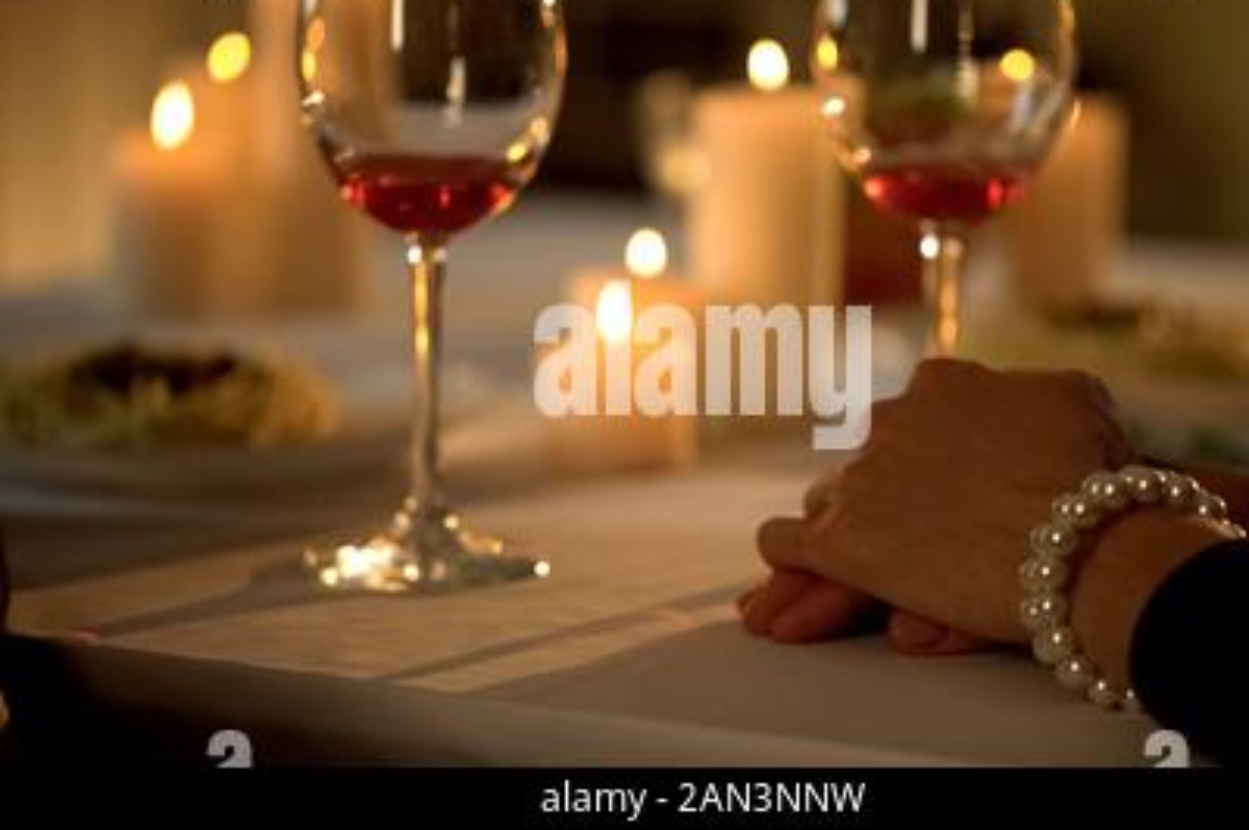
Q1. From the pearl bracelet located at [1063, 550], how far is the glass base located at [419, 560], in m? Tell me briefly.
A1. They're about 0.22 m apart.

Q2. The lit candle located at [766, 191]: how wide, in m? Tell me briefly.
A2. That'd be about 0.06 m.

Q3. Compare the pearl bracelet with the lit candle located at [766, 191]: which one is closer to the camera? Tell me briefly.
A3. It looks like the pearl bracelet is nearer.

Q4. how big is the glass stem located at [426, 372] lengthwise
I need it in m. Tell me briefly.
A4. Roughly 0.08 m.

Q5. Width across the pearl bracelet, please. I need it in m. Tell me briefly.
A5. Approximately 0.06 m.

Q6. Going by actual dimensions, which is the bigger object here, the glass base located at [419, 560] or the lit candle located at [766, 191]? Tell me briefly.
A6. The lit candle.

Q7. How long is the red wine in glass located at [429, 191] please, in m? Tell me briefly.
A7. 0.05 m, roughly.

